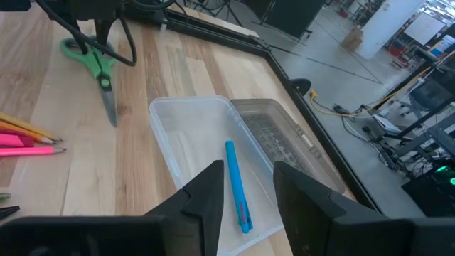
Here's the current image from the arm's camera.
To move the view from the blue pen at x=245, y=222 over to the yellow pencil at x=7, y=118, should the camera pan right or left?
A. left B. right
A. left
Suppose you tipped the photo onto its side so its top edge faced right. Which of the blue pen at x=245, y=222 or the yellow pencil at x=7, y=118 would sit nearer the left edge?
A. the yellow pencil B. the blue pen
B. the blue pen
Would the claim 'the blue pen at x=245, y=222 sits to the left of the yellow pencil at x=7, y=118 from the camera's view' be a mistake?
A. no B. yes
B. yes
